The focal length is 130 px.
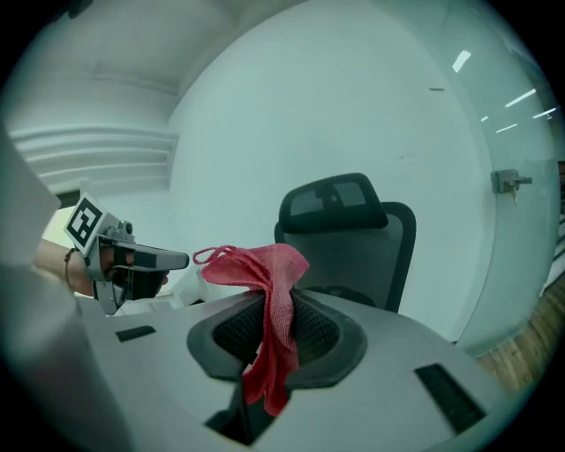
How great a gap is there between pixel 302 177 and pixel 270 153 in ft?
0.699

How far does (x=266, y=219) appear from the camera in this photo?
27.91 inches

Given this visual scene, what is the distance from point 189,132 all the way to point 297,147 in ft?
3.709

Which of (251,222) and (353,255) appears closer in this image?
(353,255)

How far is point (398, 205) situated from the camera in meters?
0.327

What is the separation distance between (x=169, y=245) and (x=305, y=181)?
1688mm

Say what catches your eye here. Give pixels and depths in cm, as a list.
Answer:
- backrest (353,252): 40.6 cm
- red cloth (265,274): 9.5 cm

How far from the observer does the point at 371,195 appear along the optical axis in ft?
1.002

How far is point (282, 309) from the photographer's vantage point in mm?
84

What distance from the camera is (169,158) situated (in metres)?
1.197

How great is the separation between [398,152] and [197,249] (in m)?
1.598

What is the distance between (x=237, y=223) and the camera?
81.8cm

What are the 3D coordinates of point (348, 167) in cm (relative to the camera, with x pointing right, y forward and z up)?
(26.0, 47.4, 22.4)

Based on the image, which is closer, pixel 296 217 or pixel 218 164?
pixel 296 217

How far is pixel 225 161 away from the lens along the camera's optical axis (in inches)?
30.57

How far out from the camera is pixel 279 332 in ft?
0.275

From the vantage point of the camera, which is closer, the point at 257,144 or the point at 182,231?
the point at 257,144

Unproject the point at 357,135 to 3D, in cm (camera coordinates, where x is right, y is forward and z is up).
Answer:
(29.6, 42.6, 34.7)
